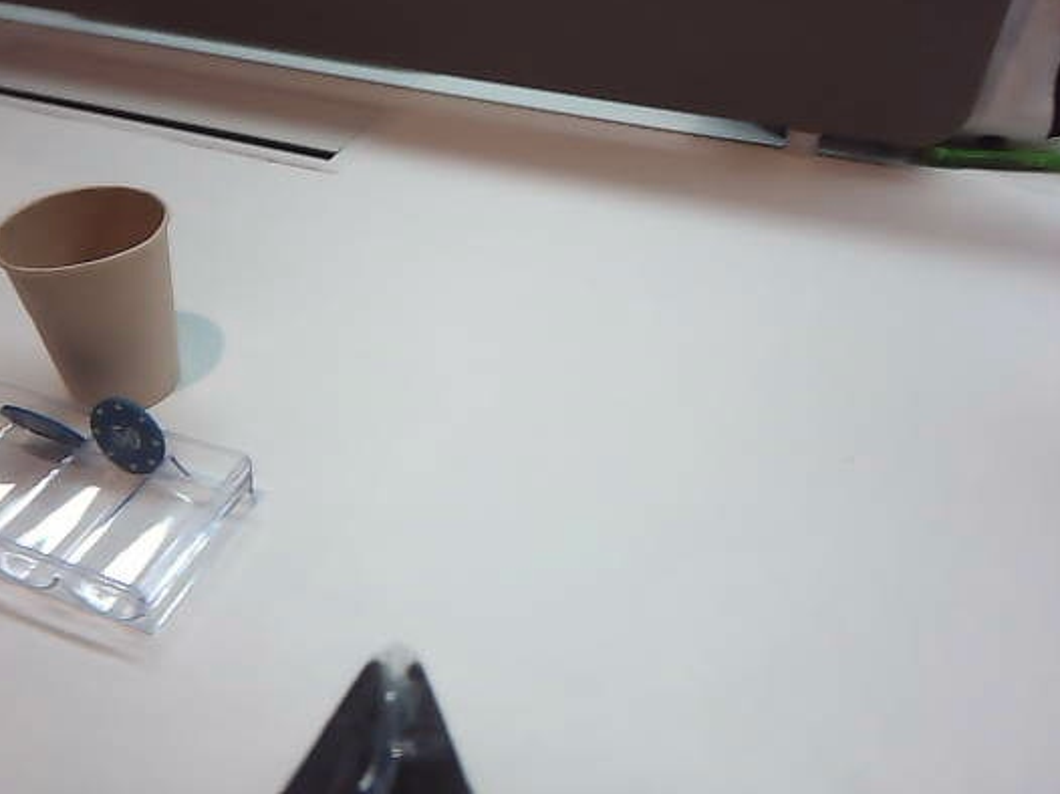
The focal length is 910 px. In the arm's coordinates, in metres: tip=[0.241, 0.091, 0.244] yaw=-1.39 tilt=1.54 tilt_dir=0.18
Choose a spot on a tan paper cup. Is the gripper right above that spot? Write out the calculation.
Tan paper cup: pixel (101, 331)
Going straight down, the gripper lands: below the picture
Error right in the picture ≈ -0.173 m
Error up in the picture ≈ 0.290 m
Picture right, in the arm's axes = (cos(yaw), sin(yaw)) = (cos(-1.39), sin(-1.39)) = (0.180, -0.984)
Picture up, in the arm's axes = (-sin(yaw), cos(yaw)) = (0.984, 0.180)
Move = error right × picture right + error up × picture up = -0.173 × (0.180, -0.984) + 0.290 × (0.984, 0.180) = (0.254, 0.222) m
New position = tip + move = (0.241, 0.091) + (0.254, 0.222) = (0.495, 0.313) m
Length of the move = √(0.254² + 0.222²) = 0.337 m
Lined up (within 0.02 m)? 0.337 ≥ 0.02, so no
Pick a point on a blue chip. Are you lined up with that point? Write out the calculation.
Blue chip: pixel (129, 436)
Going straight down, the gripper lands: below the picture
Error right in the picture ≈ -0.149 m
Error up in the picture ≈ 0.245 m
Picture right, in the arm's axes = (cos(yaw), sin(yaw)) = (cos(-1.39), sin(-1.39)) = (0.180, -0.984)
Picture up, in the arm's axes = (-sin(yaw), cos(yaw)) = (0.984, 0.180)
Move = error right × picture right + error up × picture up = -0.149 × (0.180, -0.984) + 0.245 × (0.984, 0.180) = (0.214, 0.191) m
New position = tip + move = (0.241, 0.091) + (0.214, 0.191) = (0.455, 0.282) m
Length of the move = √(0.214² + 0.191²) = 0.287 m
Lined up (within 0.02 m)? 0.287 ≥ 0.02, so no
